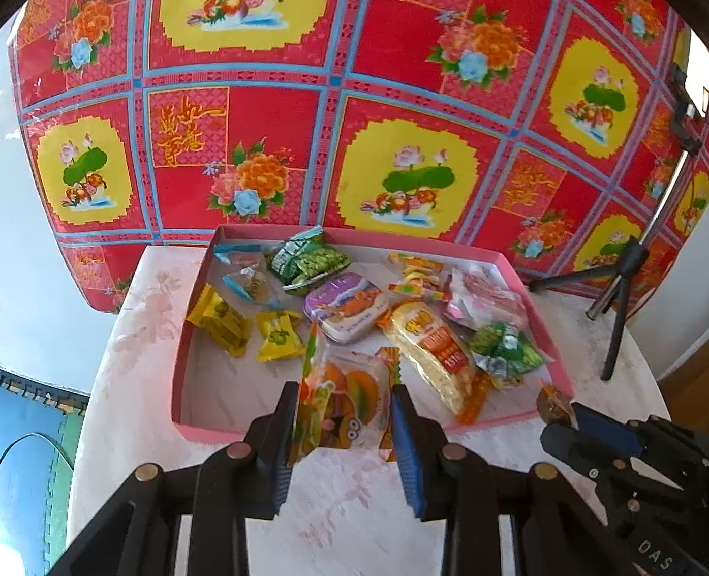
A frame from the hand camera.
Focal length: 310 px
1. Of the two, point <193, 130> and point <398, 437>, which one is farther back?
point <193, 130>
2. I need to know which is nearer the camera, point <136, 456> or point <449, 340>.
point <136, 456>
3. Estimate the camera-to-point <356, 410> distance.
9.9 centimeters
